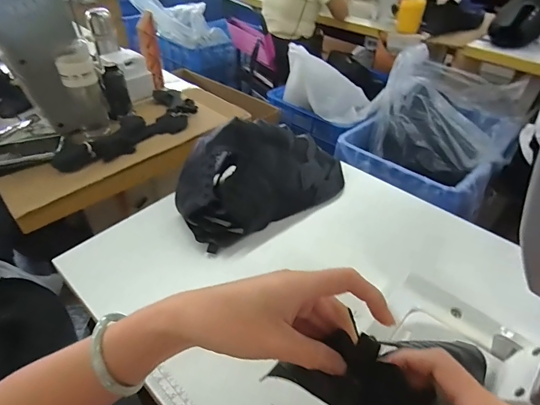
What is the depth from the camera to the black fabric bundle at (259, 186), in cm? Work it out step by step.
Edges: (187, 225), (333, 157)
Real span across the view ~ 27.6 cm
Span in the image = sqrt((333 - 187)**2 + (225 - 157)**2) = 161 px
Focal length ~ 350 px
Distance from the camera = focal length * real span / span in the image = 350 * 27.6 / 161 = 60.0 cm
